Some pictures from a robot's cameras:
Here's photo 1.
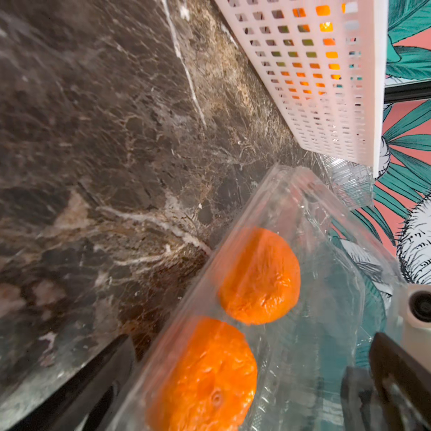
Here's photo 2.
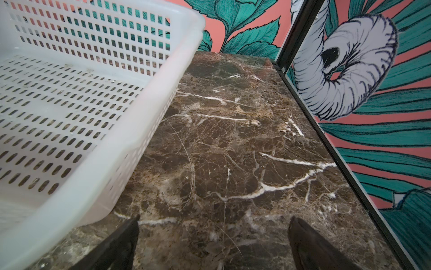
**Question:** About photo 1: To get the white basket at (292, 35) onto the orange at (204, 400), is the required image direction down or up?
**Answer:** down

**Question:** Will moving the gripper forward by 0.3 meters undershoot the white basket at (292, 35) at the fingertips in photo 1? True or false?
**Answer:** false

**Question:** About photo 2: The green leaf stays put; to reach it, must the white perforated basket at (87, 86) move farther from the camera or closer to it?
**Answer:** farther

